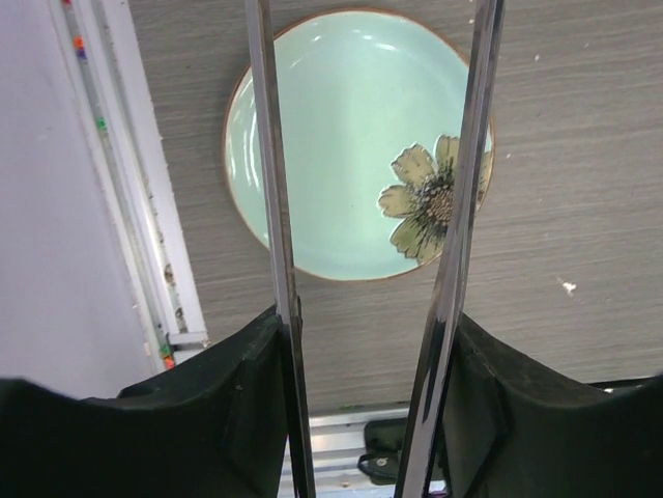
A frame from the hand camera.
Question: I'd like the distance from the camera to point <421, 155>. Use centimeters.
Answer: 33.8 cm from the camera.

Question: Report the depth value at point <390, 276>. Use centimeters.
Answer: Approximately 35.4 cm.

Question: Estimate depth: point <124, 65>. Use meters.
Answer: Depth: 0.354 m.

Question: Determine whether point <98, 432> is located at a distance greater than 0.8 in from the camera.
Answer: Yes.

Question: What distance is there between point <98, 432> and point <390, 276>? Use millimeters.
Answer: The distance is about 316 mm.

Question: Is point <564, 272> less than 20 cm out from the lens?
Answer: No.

